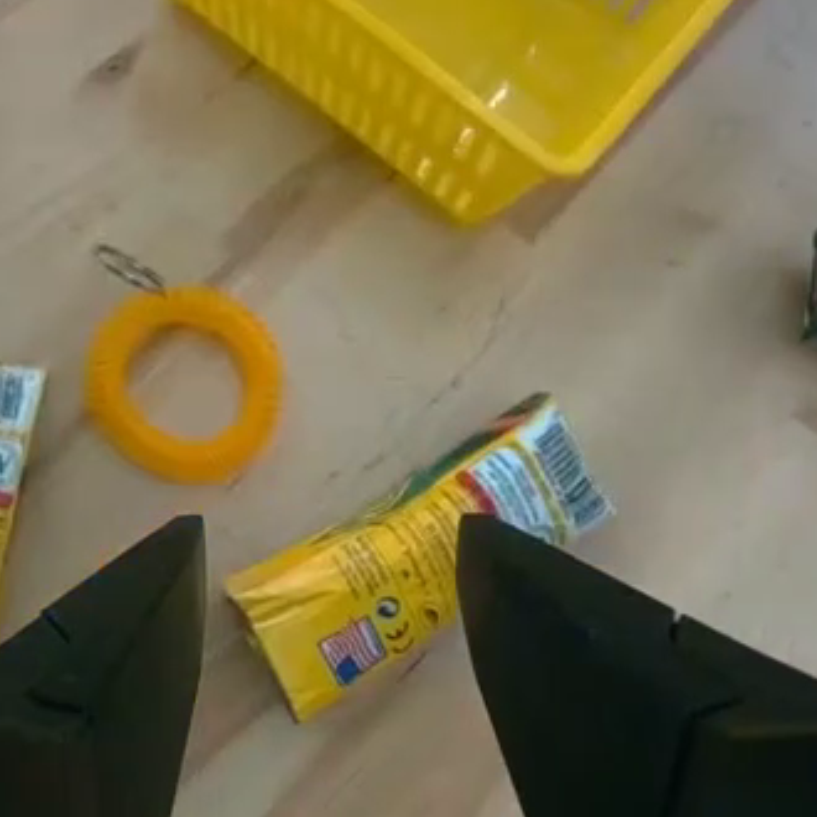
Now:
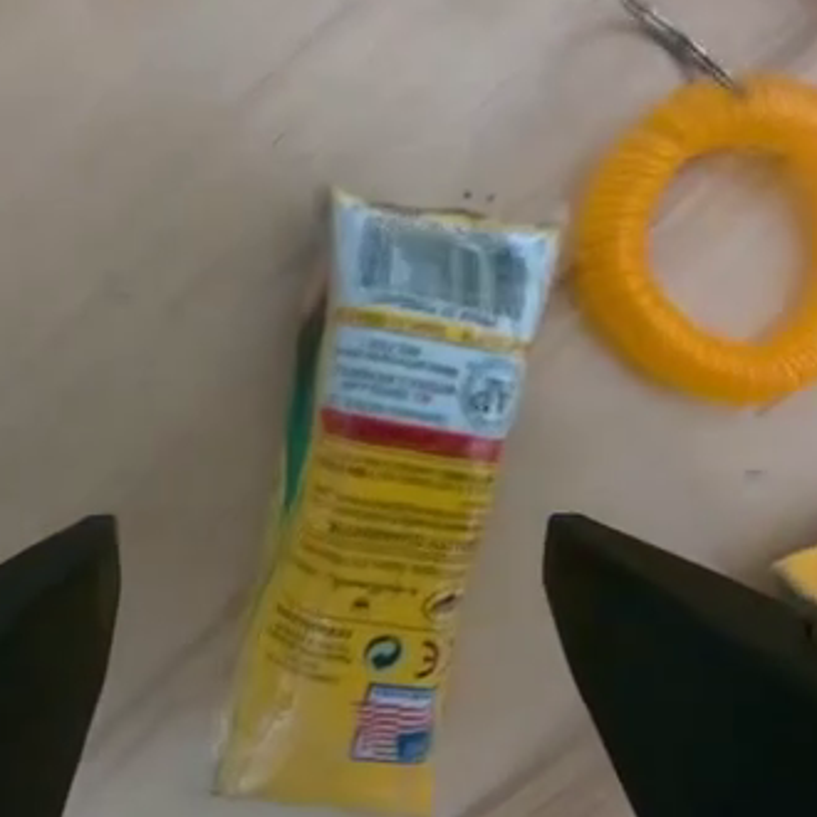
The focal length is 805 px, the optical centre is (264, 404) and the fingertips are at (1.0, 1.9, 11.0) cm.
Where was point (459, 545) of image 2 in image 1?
out of view
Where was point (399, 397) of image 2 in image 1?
out of view
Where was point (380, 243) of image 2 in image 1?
out of view
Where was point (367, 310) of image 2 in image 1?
out of view
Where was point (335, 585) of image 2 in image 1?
out of view
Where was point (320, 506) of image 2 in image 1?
out of view
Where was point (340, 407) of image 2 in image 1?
out of view
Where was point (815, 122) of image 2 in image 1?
[225, 311]
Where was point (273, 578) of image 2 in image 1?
out of view
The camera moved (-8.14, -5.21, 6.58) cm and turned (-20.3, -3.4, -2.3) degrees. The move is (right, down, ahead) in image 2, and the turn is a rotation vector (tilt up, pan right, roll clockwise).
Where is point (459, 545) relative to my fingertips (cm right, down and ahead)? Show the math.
Same point in image 1: out of view, so can't triangulate
Depth ≈ 11.5 cm
Right of the camera = (x − centre x) × depth / focal length = (459 − 264) × 11.5 / 805 = 2.8 cm
Down from the camera = (y − centre y) × depth / focal length = (545 − 404) × 11.5 / 805 = 2.0 cm
Offset = (right, down, depth) − fingertips = (2.8, 2.0, 11.5) − (1.0, 1.9, 11.0) = (1.8, 0.1, 0.5) cm
If I closed now, would that point be between the fingertips? yes
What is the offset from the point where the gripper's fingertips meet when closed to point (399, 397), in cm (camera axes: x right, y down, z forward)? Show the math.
Same point in image 1: out of view, so can't triangulate
Depth ≈ 10.9 cm
Right of the camera = (x − centre x) × depth / focal length = (399 − 264) × 10.9 / 805 = 1.8 cm
Down from the camera = (y − centre y) × depth / focal length = (397 − 404) × 10.9 / 805 = -0.1 cm
Offset = (right, down, depth) − fingertips = (1.8, -0.1, 10.9) − (1.0, 1.9, 11.0) = (0.8, -2.0, -0.1) cm
If I closed now, would that point be between the fingertips? no
